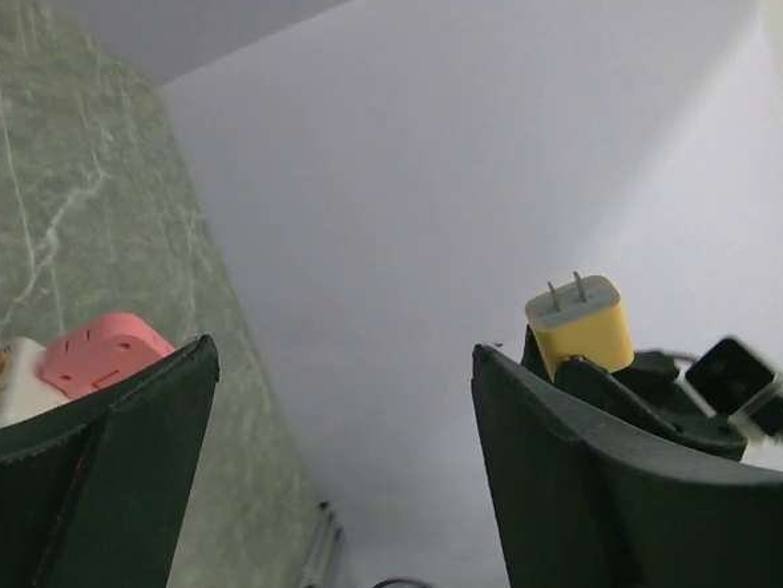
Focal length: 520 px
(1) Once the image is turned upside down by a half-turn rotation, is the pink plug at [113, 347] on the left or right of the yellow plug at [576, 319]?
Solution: Right
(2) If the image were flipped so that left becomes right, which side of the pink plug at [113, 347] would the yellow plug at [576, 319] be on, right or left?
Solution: Left
